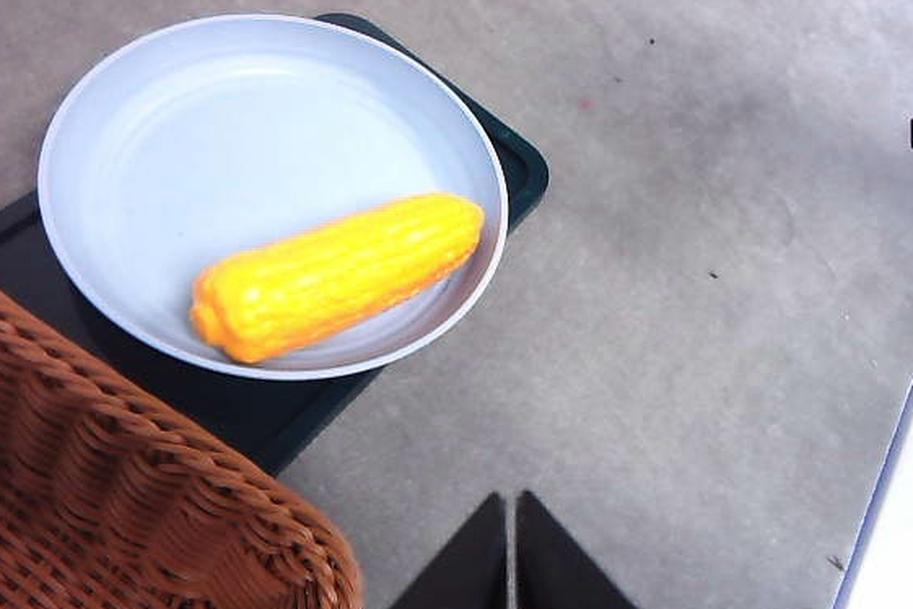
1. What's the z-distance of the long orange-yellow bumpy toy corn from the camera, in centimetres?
Close to 29.9cm.
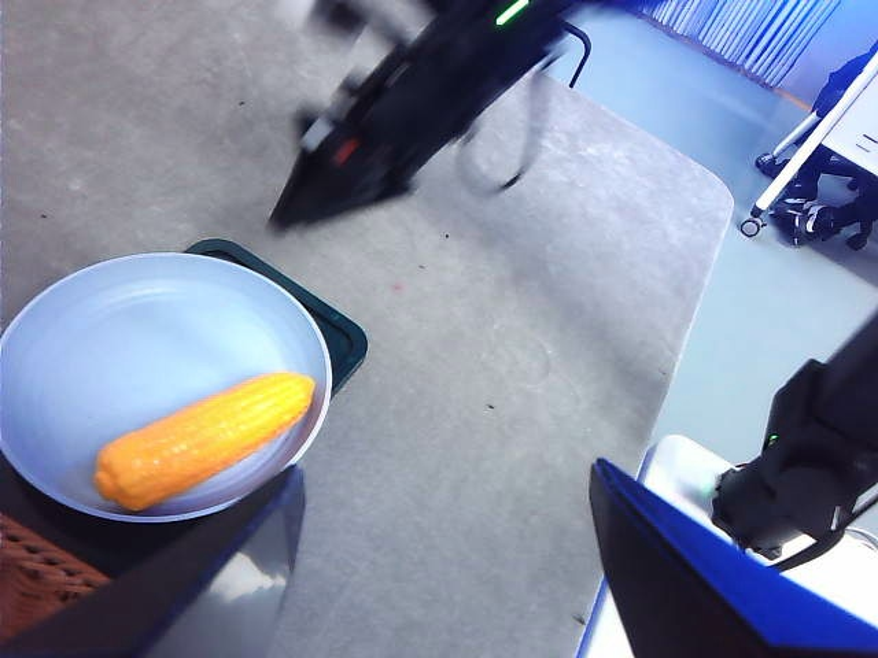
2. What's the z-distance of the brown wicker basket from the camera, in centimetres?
Close to 29.4cm.
